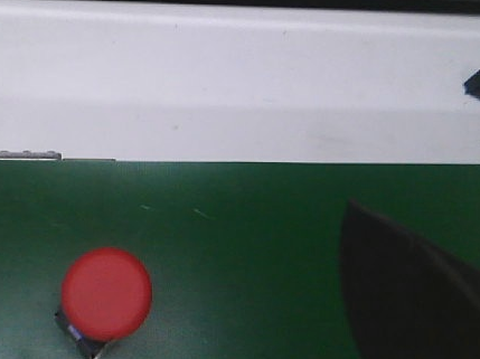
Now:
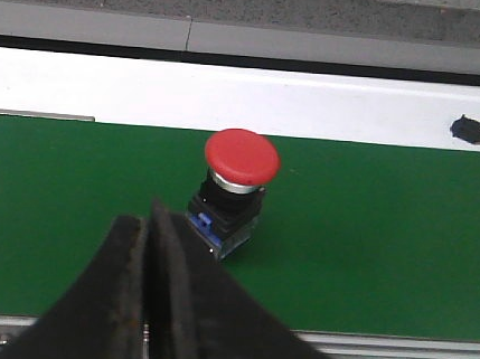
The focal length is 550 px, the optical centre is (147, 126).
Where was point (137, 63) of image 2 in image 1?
[108, 9]
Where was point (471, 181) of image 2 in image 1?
out of view
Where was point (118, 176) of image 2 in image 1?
[92, 238]
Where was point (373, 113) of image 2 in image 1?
[382, 66]
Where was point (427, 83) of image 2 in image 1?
[447, 16]
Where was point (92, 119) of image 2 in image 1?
[57, 153]
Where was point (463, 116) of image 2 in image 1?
out of view
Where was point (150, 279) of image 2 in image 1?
on the gripper
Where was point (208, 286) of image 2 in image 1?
on the gripper
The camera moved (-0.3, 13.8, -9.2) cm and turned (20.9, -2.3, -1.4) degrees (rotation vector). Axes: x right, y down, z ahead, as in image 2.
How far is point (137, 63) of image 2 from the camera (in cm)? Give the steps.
Match in image 1: (108, 9)
Lens distortion: small
Without the rotation = (108, 9) rotated by (-20.9, 2.3, 1.4) degrees = (131, 211)
Parallax in y = 211 - 63 = 148 px
Pixels from centre = 211 - 126 = 85 px
Depth = (focal length × move down - pixels from centre × move ahead) / parallax = (550 × 13.8 - 85 × (-9.2)) / 148 = (7590 - (-782)) / 148 = 8372 / 148 = 56.6 cm
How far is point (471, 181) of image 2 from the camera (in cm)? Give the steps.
Match in image 1: out of view, so can't triangulate
Estimated depth ≈ 39.4 cm
